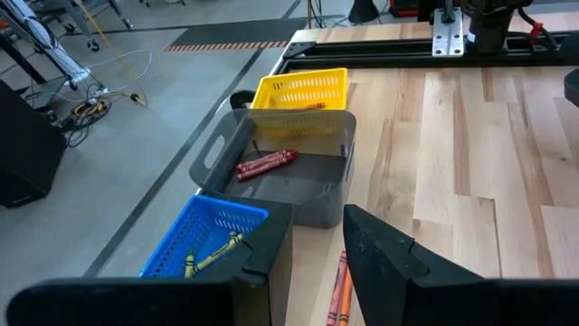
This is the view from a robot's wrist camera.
The yellow bin near (300, 90) and the blue bin near (212, 216): which one is farther from the gripper's fingertips? -> yellow bin
In the picture, would the red crayon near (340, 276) be moved right or left to get to the blue bin near (212, 216)? -> left
When the blue bin near (212, 216) is moved to the grey bin near (308, 184), does it go right or left in the photo? -> right
Picture-wise, does getting the blue bin near (212, 216) to the red crayon require moving it down or up? -> down
Which way, closer to the camera or farther from it, must the red crayon be carried to arrive at the yellow bin near (300, 90)? -> farther
Going by the picture alone, is the red crayon up or down from the grey bin near (308, 184)? One word. -> down
